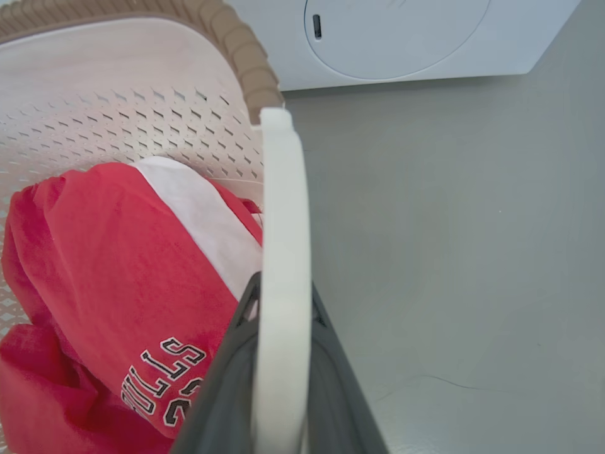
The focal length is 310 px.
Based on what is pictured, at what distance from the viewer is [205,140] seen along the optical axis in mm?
171

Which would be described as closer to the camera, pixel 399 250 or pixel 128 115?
pixel 128 115

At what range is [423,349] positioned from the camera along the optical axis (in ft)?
0.720

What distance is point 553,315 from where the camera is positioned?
0.679ft

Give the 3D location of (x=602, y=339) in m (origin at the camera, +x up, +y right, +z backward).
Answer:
(-0.069, 0.185, -0.200)

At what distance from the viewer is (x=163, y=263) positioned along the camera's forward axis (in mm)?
170

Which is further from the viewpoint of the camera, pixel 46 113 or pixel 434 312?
pixel 434 312

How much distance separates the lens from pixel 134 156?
192 mm

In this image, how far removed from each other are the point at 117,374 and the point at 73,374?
0.065 meters

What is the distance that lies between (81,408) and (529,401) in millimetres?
275

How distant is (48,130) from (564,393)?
358 millimetres

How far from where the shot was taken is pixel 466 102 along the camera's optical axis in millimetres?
230

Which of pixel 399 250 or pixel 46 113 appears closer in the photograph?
pixel 46 113

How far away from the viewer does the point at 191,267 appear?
0.169 m

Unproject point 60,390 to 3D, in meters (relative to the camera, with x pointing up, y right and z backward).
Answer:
(-0.098, -0.144, -0.169)

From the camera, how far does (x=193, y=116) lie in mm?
157

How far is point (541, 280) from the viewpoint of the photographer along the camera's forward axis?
8.32 inches

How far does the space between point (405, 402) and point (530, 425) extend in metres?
0.075

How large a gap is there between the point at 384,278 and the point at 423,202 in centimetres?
6.1

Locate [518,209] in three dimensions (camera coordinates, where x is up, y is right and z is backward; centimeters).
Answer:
(1.2, 14.4, -21.9)

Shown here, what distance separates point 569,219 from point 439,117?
4.20 inches
